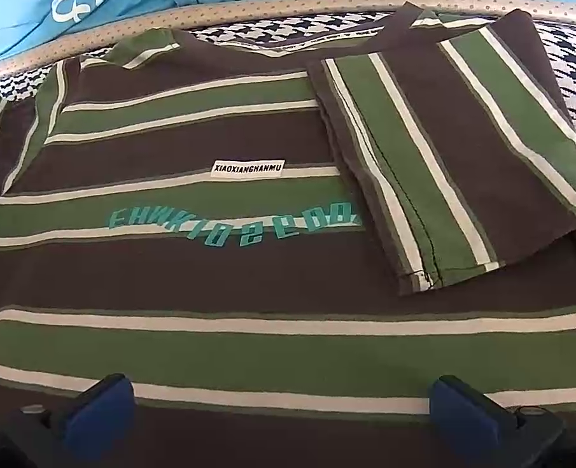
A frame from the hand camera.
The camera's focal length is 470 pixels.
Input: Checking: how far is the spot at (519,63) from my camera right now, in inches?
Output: 9.6 inches
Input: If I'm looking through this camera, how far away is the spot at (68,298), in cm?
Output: 21.2 centimetres
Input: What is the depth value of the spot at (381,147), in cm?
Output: 23.2 centimetres
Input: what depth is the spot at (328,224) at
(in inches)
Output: 8.3 inches
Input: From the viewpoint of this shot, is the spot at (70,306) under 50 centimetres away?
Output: Yes
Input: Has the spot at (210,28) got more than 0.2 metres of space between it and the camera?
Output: Yes
